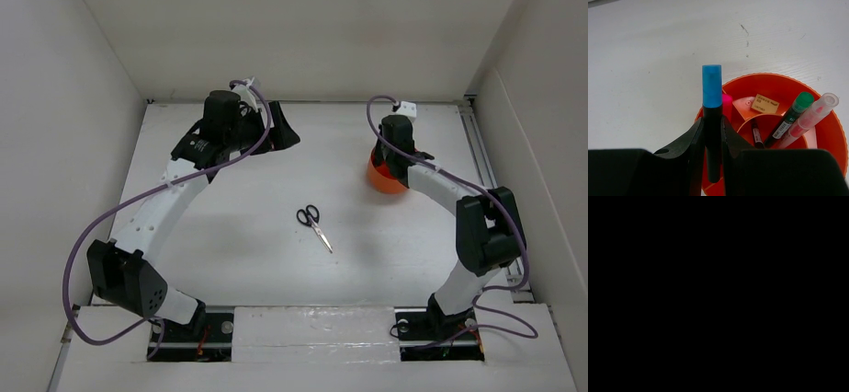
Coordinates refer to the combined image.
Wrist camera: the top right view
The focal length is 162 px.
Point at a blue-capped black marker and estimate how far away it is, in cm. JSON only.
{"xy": [712, 106], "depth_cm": 12.5}
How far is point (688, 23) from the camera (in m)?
0.291
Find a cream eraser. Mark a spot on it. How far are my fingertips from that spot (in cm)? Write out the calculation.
Where the fingertips would meet: at (713, 120), depth ≈ 14.9 cm
Cream eraser: at (765, 104), depth ≈ 21.6 cm
Forward = object depth − fingertip depth = 21.6 − 14.9 = 6.7 cm
Right of the fingertips ≈ 6.7 cm
Down from the fingertips ≈ -1.2 cm
Total distance = √(forward² + right² + down²) = √(6.7² + 6.7² + (-1.2)²) = 9.6 cm
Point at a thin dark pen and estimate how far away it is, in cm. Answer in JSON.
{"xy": [756, 132], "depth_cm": 18.8}
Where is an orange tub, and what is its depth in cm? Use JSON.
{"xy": [832, 135], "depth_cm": 16.6}
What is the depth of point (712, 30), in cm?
28.4
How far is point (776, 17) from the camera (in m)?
0.274
